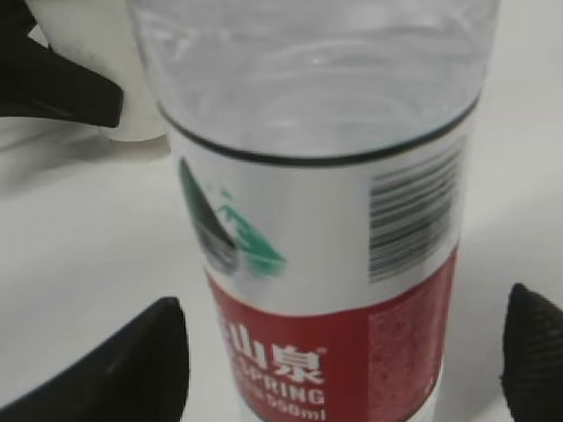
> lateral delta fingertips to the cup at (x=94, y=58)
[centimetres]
Best guess: 11.9 cm to the left.
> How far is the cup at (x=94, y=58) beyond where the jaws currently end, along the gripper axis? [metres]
That'd be 0.181 m.
